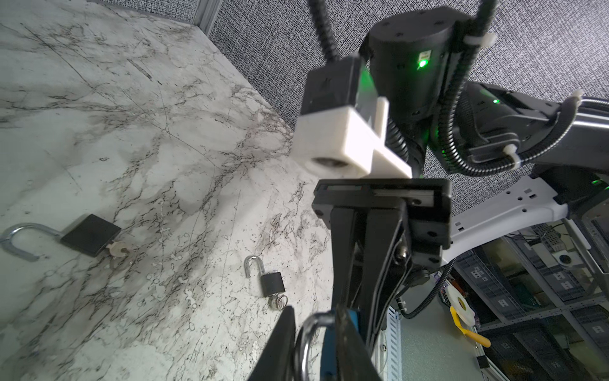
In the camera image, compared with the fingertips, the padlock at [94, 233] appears higher.
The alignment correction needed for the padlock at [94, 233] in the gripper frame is 21 centimetres left and 4 centimetres down.
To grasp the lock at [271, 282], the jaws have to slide left.
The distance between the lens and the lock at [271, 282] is 31 centimetres.
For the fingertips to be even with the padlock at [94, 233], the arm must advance 11 centimetres.
